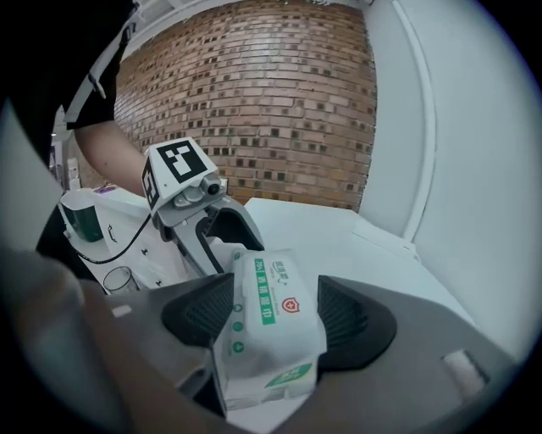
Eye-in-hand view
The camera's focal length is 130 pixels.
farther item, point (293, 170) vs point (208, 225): Point (293, 170).
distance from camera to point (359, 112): 0.53 meters.
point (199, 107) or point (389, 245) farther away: Point (199, 107).
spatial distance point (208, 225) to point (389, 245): 0.49 meters.
